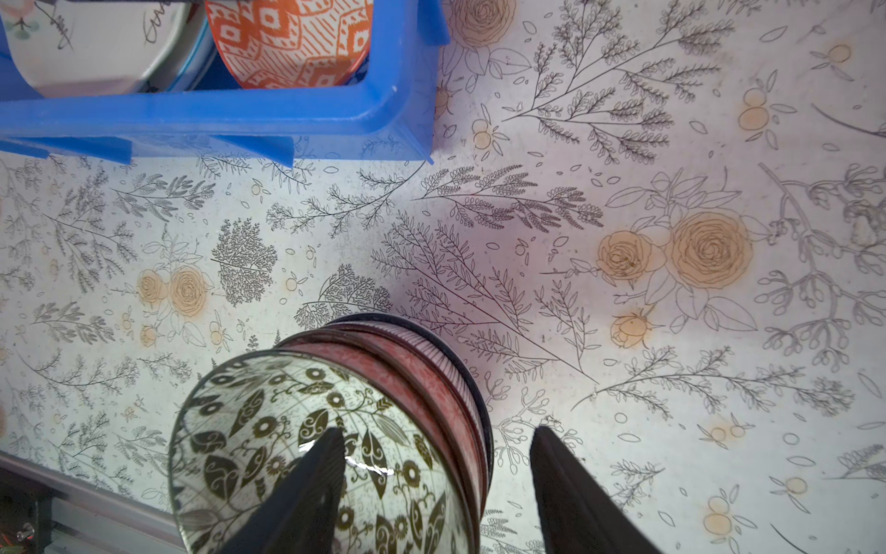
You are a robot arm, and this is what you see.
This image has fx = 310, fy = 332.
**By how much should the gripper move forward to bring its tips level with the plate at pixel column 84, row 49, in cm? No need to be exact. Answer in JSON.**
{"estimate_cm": 21}

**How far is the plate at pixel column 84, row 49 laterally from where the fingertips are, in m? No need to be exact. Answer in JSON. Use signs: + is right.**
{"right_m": -0.25}

